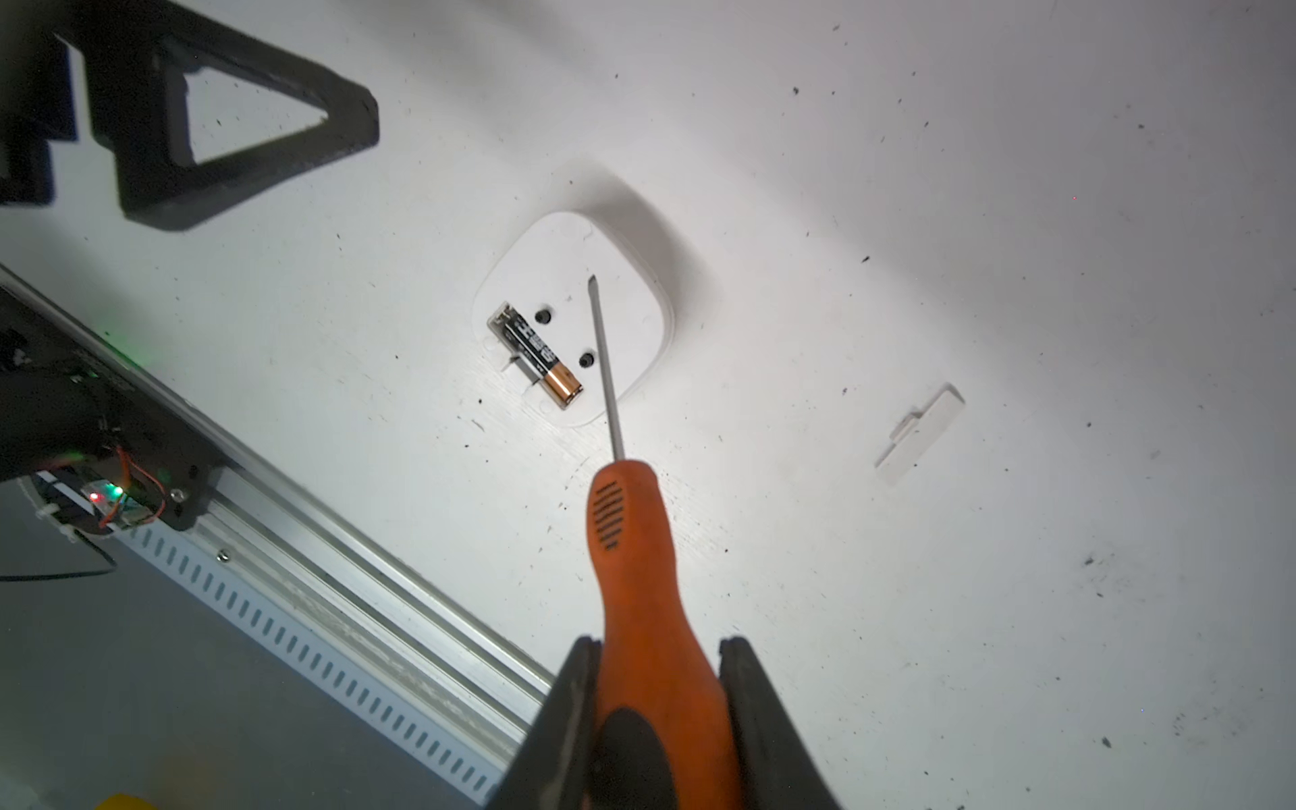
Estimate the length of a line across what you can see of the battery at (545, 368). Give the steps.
Physical span ≈ 5.9 cm
Edges: (496, 312), (573, 400)
Span in pixels = √((573 − 496)² + (400 − 312)²) = 117 px
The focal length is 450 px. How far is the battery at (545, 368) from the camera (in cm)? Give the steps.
Depth = focal length × physical span / span in pixels = 450 × 5.9 / 117 = 22.7 cm
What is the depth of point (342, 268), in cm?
28.1
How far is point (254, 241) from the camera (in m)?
0.286
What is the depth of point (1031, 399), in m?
0.243
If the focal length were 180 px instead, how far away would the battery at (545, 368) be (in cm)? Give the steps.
Depth = focal length × physical span / span in pixels = 180 × 5.9 / 117 = 9.1 cm
